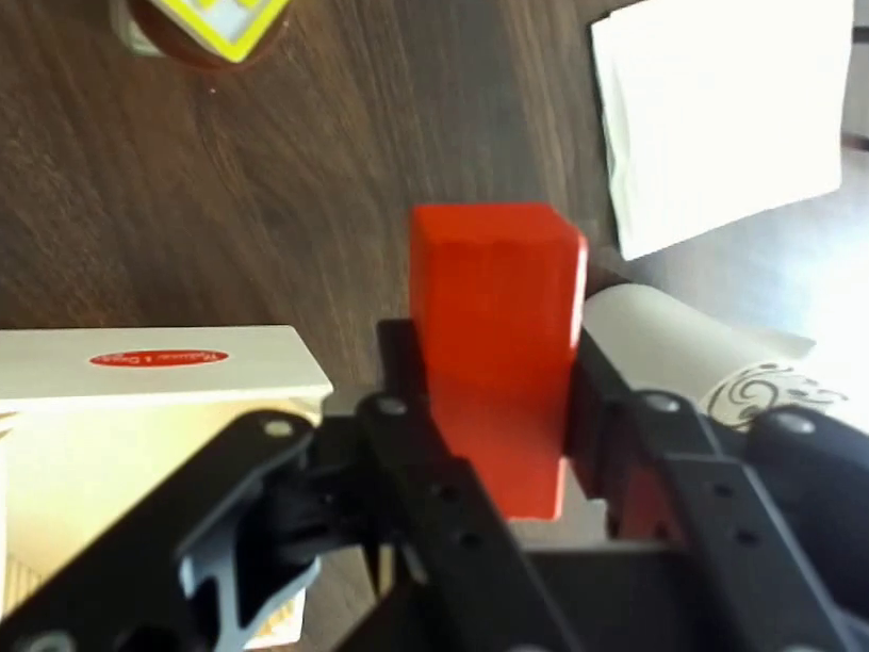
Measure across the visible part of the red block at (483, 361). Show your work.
True size ~ 2.9 cm
Edge pixels: (417, 360), (572, 363)
Size in pixels = sqrt((572 - 417)**2 + (363 - 360)**2) = 155 px
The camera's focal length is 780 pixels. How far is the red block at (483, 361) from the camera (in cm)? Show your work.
Depth = focal length * true size / size in pixels = 780 * 2.9 / 155 = 14.6 cm
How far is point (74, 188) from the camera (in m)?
0.32
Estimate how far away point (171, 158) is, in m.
0.33
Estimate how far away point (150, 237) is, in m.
0.34
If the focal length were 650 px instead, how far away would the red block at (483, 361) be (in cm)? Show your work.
Depth = focal length * true size / size in pixels = 650 * 2.9 / 155 = 12.2 cm
